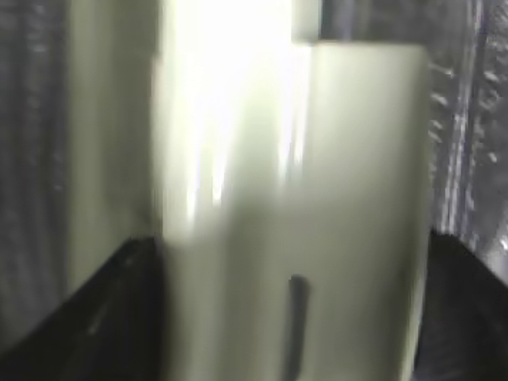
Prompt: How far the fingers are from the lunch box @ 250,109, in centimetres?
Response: Approximately 3.9 centimetres

